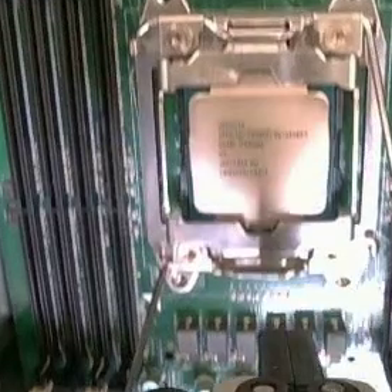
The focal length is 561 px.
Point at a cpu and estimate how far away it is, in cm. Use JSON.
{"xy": [259, 152], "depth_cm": 17.2}
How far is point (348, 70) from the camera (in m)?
0.163
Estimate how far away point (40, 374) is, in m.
0.200
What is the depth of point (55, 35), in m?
0.169
